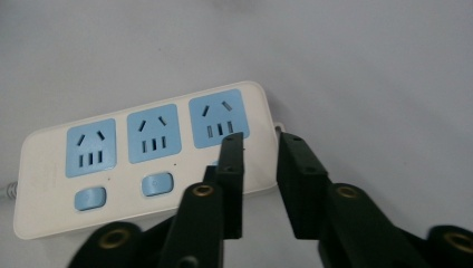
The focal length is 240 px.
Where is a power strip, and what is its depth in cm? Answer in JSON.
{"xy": [110, 165], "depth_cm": 14.9}
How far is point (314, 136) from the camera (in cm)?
16.9
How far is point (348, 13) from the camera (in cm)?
19.7
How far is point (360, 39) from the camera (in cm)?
18.8
